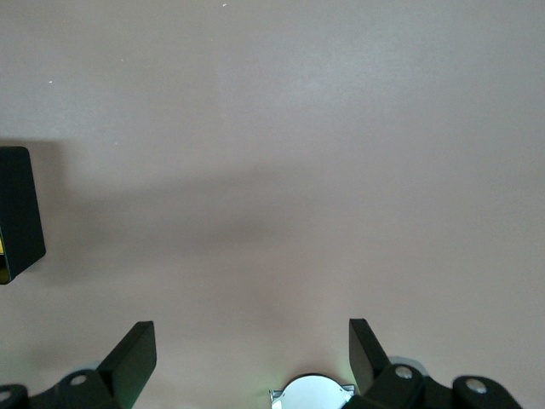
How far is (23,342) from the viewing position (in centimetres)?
72.1

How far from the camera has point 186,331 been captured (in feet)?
2.291

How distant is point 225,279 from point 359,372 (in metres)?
0.557

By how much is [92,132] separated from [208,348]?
0.494 meters

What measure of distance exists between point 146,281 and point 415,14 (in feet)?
2.261

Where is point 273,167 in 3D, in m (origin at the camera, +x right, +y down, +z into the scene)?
(-0.002, -0.070, 0.602)

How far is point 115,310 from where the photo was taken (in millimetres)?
691

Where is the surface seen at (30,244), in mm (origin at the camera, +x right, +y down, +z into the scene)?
(-452, 72, 604)

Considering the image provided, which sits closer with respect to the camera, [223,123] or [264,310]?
[223,123]

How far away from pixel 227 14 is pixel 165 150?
9.98 inches

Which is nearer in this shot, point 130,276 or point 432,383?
point 432,383

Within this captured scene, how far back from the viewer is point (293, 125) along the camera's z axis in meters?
0.582

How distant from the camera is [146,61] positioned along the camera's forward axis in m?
0.563

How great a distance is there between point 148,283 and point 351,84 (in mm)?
544

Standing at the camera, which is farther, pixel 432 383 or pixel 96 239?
pixel 96 239

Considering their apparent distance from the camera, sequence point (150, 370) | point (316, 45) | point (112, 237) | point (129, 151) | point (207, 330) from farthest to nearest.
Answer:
1. point (207, 330)
2. point (112, 237)
3. point (129, 151)
4. point (316, 45)
5. point (150, 370)

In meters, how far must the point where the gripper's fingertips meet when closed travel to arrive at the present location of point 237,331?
0.572

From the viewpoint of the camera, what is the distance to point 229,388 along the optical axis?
732 mm

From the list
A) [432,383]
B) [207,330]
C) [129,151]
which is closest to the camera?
[432,383]

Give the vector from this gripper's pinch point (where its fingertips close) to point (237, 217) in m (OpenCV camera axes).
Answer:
(-0.060, -0.037, 0.464)

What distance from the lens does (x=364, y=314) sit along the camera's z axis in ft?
2.201

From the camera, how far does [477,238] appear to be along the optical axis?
619 millimetres

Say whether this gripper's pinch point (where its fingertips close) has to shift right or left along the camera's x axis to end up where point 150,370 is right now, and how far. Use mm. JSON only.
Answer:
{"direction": "left", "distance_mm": 44}

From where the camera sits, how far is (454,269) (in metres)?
0.638

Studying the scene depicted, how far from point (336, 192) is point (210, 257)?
10.86 inches

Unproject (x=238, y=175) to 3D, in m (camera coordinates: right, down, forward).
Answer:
(-0.067, -0.055, 0.608)

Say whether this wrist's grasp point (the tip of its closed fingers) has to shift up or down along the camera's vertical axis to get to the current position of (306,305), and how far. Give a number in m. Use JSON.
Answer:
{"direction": "down", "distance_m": 0.143}
